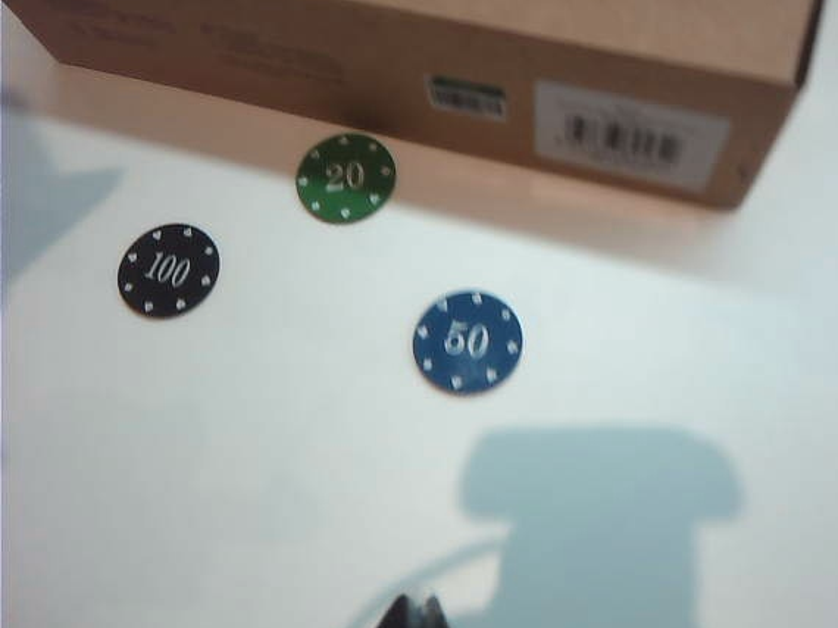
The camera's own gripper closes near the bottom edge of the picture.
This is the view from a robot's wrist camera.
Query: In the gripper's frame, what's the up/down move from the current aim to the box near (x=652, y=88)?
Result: up 1.6 inches
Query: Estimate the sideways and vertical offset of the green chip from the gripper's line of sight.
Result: left 1.8 inches, then up 0.1 inches
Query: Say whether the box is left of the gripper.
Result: no
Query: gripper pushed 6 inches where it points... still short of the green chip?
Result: yes
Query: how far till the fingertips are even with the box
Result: 5.6 inches
